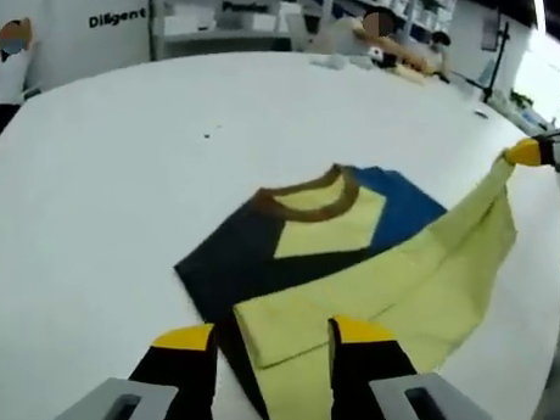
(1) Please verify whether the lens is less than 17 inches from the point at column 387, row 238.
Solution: Yes
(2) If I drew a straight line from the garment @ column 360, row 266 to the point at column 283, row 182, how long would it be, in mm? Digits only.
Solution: 139
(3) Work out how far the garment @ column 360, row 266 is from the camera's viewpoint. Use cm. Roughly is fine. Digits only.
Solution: 23
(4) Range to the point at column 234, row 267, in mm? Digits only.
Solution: 214
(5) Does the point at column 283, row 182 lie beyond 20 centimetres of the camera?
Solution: Yes
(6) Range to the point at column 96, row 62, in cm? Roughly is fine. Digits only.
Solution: 159
